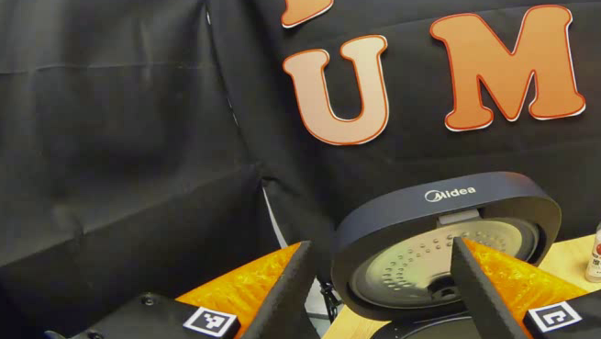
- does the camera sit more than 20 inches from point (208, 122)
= Yes.
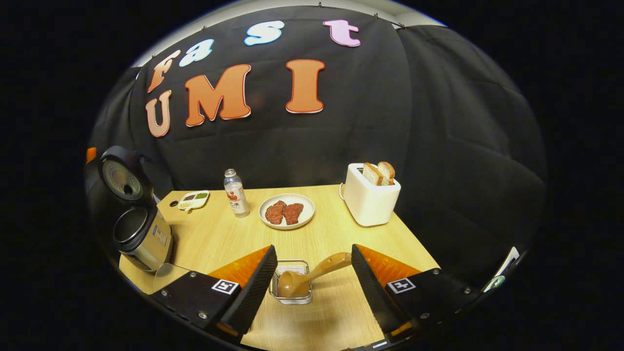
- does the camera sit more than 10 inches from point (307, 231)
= Yes.
